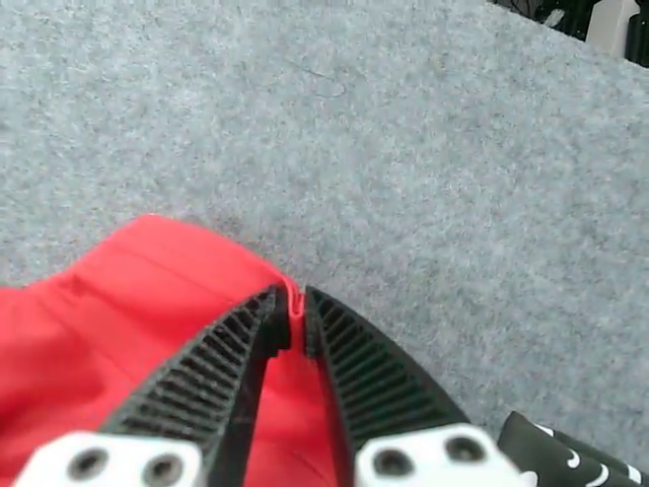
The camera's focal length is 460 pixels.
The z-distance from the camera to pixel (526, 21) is 231 mm.
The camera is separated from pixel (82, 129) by 200 mm.
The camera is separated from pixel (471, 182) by 209 mm.
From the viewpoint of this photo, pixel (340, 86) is 214 mm away.
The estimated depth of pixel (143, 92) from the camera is 205 mm.
